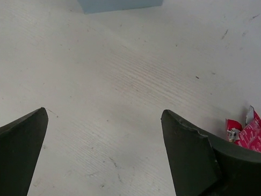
How far does the hand have to reach forward to get level with the red packet at (255, 138) (metres)?
0.029 meters

The gripper needs to line up with the red packet at (255, 138); what side-to-side move does that take (metres)?
0.172 meters right

